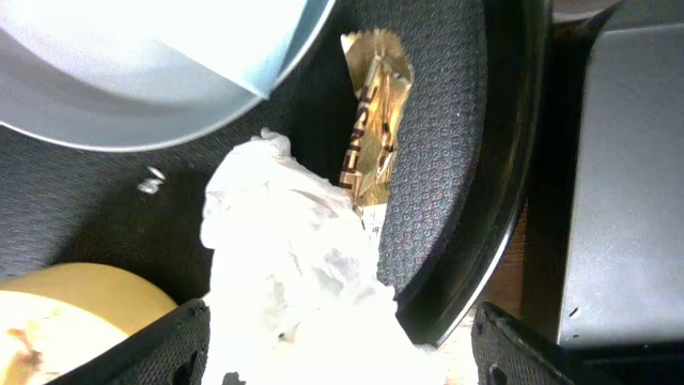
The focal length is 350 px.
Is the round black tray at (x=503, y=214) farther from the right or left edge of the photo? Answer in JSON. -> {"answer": "left"}
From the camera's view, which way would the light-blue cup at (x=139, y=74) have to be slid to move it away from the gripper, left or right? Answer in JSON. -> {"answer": "left"}
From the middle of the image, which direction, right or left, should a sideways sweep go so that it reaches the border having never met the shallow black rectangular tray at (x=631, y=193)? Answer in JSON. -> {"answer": "left"}
